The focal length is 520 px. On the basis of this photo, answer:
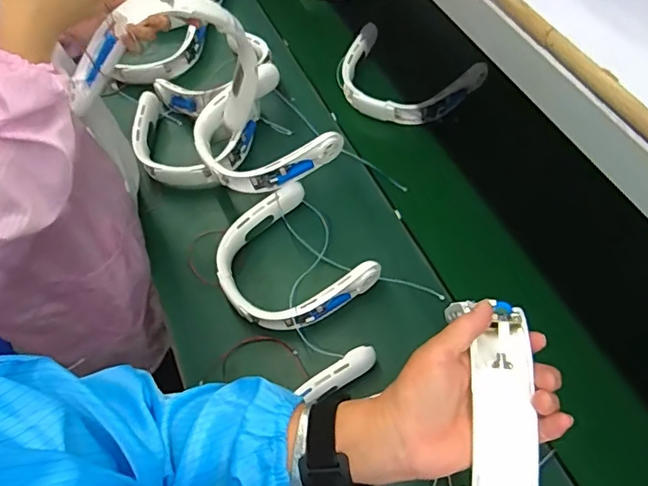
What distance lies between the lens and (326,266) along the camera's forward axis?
82.7 cm

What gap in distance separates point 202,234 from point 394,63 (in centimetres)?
55.9

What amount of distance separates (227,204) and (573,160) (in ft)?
1.888

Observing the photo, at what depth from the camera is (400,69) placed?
108.2 centimetres

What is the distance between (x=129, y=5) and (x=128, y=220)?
0.959 feet

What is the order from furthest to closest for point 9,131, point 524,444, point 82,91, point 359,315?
point 359,315, point 82,91, point 9,131, point 524,444

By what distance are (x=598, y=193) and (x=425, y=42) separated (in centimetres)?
45.7

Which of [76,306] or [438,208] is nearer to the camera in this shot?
[76,306]

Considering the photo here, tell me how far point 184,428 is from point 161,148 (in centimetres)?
67.7

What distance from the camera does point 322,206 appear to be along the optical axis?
89.8cm

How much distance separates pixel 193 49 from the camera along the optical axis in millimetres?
1088

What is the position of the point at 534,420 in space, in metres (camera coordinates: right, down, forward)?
(0.144, 0.121, 0.355)

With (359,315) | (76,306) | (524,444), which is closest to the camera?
(524,444)

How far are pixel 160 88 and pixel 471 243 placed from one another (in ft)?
2.142

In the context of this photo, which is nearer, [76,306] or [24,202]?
[24,202]

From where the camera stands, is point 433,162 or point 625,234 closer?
point 625,234

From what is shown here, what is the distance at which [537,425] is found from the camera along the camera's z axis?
353mm

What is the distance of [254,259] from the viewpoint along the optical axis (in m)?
0.843

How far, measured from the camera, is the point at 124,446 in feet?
1.091

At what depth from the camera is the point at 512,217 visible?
2.951 feet

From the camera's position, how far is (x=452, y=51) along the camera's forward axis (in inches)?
39.63

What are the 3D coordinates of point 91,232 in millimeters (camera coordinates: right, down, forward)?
(-299, -14, 669)

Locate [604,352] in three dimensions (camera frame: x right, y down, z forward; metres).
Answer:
(0.449, 0.176, 0.833)
